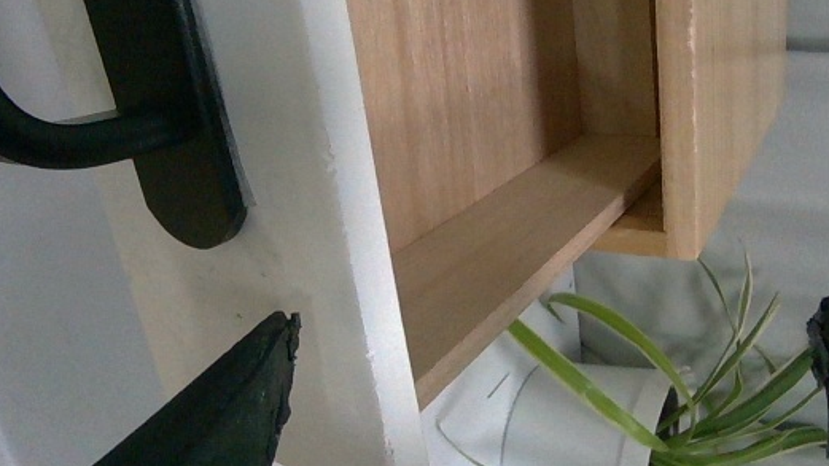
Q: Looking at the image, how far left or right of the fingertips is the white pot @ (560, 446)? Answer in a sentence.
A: That's 57 mm to the right.
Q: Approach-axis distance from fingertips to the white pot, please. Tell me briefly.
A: 252 mm forward.
